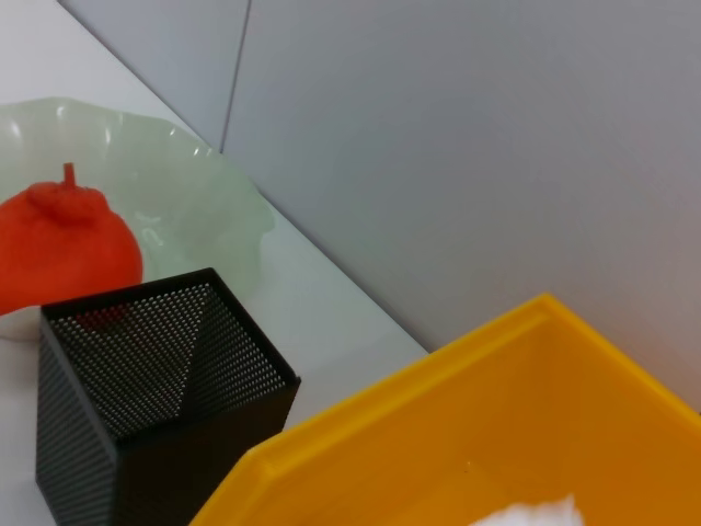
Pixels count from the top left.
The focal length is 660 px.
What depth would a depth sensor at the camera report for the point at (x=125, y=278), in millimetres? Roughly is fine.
Roughly 365 millimeters from the viewpoint.
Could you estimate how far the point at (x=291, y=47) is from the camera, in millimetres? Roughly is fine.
Estimated at 469 millimeters.
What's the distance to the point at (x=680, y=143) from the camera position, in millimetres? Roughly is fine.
I'd estimate 304 millimeters.
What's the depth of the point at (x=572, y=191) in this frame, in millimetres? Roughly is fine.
I'd estimate 348 millimeters.
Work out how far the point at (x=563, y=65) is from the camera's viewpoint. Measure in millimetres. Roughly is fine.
Around 334 millimeters.
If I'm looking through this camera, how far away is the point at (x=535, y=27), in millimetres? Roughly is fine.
It's 339 millimeters away.
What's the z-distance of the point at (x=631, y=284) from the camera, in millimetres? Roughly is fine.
I'd say 338 millimeters.
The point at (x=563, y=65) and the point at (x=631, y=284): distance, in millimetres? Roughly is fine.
The distance is about 115 millimeters.
